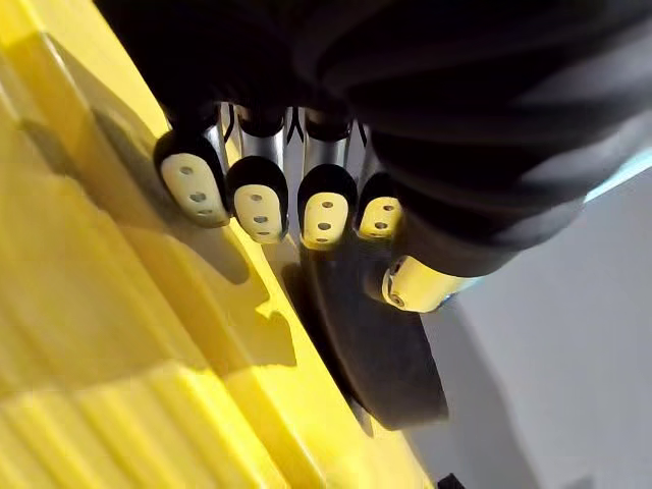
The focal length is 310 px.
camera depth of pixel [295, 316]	14.0 cm
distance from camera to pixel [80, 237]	6.1 cm
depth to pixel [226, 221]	10.7 cm
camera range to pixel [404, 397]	17.7 cm
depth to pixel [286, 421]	8.5 cm
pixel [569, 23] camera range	3.9 cm
